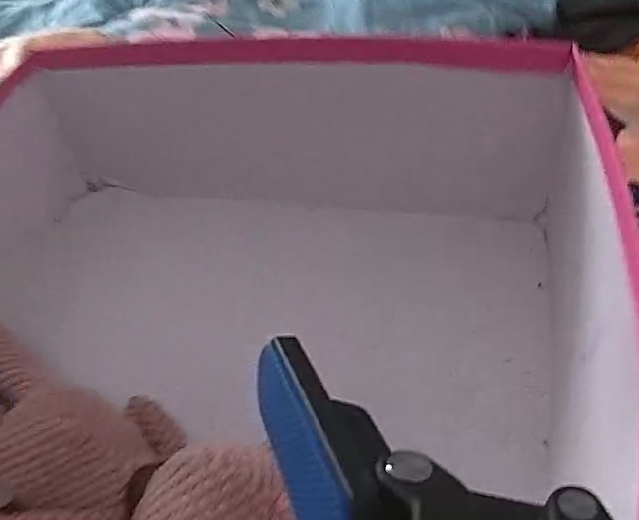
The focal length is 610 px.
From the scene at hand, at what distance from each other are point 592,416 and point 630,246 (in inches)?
2.21

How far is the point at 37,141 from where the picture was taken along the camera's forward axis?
32.0 centimetres

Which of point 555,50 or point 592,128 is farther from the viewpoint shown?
point 555,50

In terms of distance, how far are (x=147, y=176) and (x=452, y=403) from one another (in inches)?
8.68

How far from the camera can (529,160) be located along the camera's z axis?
0.294 metres

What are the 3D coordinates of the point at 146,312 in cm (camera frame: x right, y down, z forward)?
(-8.6, 2.7, 30.1)

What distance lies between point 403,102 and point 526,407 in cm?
14.9

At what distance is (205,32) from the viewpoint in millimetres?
625

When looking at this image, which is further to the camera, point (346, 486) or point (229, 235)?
point (229, 235)

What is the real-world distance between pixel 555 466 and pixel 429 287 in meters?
0.113

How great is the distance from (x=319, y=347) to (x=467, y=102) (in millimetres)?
131

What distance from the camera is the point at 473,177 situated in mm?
309

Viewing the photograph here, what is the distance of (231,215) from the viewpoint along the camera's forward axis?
34.7 centimetres

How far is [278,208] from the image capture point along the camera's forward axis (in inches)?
13.72

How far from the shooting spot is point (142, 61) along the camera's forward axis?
0.296 meters

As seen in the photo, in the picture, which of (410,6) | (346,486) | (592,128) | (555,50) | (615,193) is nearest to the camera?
(346,486)

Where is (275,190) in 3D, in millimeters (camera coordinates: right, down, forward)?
(-25, -39, 343)

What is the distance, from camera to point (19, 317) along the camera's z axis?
0.299 metres

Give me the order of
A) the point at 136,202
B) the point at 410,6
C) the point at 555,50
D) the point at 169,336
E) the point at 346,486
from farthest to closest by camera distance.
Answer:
1. the point at 410,6
2. the point at 136,202
3. the point at 169,336
4. the point at 555,50
5. the point at 346,486

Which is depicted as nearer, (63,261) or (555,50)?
(555,50)

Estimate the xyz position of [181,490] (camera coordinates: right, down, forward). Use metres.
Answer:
(-0.039, 0.073, 0.181)

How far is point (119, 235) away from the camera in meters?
0.343

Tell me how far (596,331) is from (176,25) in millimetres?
575
